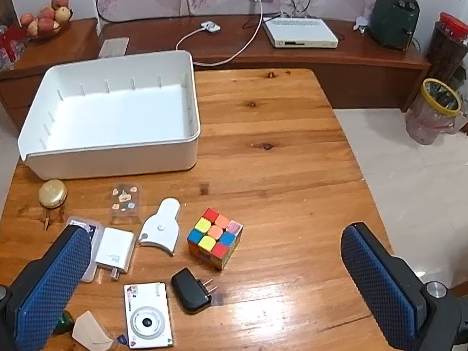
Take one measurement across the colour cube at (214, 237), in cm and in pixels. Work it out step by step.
Real size ≈ 5.7 cm
Edge pixels: (194, 226), (233, 249)
Size in the image = √((233 - 194)² + (249 - 226)²) = 45 px
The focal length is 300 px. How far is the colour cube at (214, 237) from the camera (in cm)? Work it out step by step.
Depth = focal length · real size / size in the image = 300 · 5.7 / 45 = 38.0 cm
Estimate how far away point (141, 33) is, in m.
1.341
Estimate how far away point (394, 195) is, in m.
1.171
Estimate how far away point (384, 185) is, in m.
1.208
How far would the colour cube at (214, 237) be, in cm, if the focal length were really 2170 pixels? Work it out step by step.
Depth = focal length · real size / size in the image = 2170 · 5.7 / 45 = 274.9 cm
